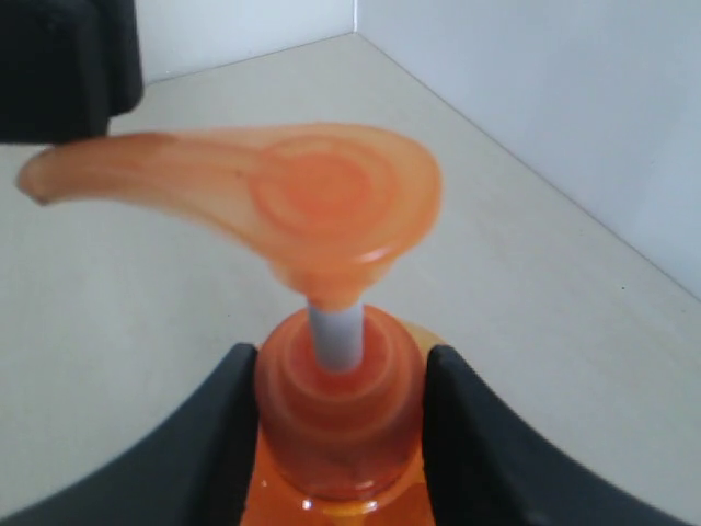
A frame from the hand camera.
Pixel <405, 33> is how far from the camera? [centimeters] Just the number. 67.0
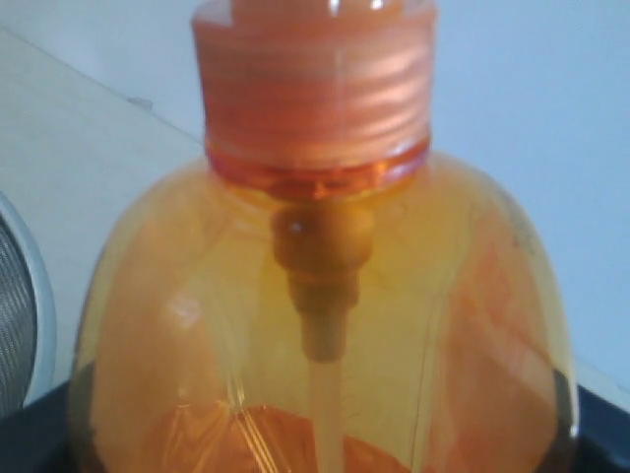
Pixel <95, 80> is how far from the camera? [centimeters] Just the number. 41.1
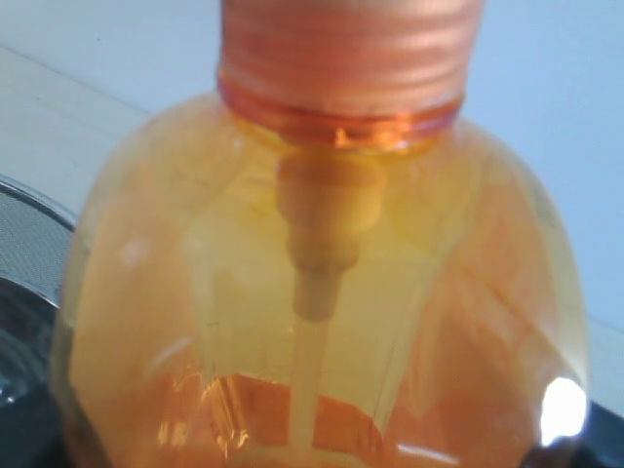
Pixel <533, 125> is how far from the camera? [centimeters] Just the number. 37.3
